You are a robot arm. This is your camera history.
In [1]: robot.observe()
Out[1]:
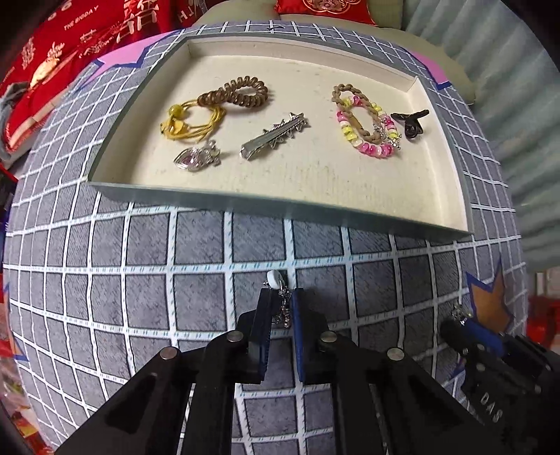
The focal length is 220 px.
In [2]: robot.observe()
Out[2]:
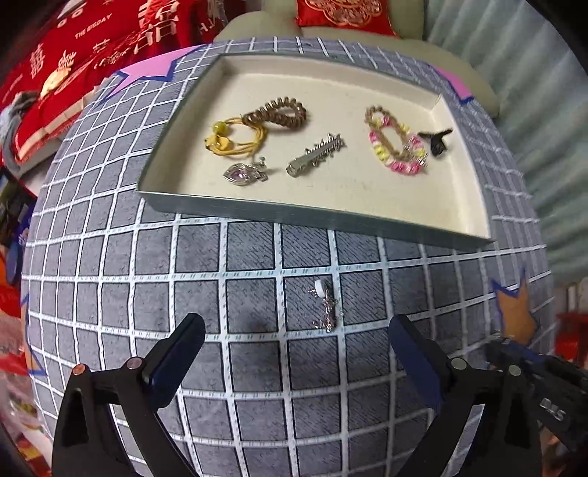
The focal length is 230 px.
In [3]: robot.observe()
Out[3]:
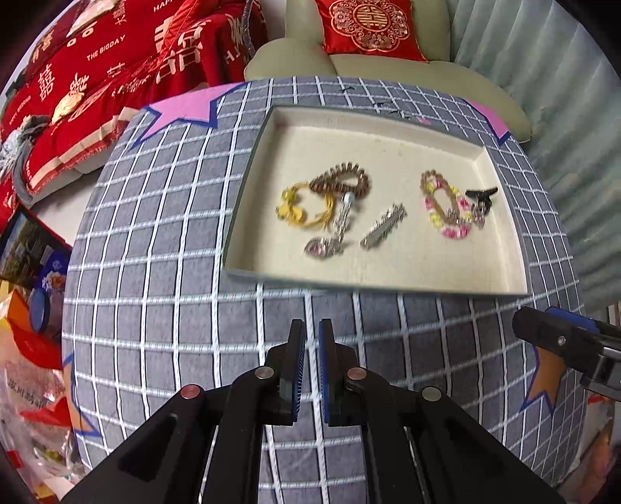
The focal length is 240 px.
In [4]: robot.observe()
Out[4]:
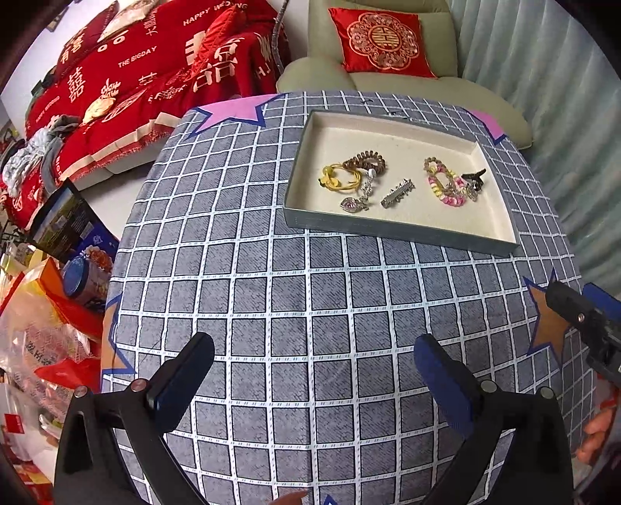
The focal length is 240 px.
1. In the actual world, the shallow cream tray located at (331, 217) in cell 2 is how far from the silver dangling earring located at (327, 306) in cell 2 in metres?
0.060 metres
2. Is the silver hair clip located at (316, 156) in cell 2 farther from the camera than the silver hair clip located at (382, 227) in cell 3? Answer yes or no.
No
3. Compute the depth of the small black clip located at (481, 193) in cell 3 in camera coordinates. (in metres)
0.219 metres
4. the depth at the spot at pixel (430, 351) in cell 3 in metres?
0.180 metres
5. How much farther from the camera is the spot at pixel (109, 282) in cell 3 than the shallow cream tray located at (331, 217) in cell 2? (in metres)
0.047 metres
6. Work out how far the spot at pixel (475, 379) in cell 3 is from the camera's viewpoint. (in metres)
0.169 metres
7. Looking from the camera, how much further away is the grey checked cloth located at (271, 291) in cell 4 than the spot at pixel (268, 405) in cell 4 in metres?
0.045 metres
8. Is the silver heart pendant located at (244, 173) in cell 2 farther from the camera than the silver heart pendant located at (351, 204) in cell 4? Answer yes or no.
No
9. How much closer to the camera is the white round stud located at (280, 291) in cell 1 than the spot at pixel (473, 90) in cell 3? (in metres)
0.399 metres
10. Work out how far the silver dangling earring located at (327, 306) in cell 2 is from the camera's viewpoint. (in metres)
0.150 metres
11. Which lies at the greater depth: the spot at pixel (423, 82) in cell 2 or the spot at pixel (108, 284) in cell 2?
The spot at pixel (423, 82) in cell 2
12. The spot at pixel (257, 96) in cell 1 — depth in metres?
0.150 metres
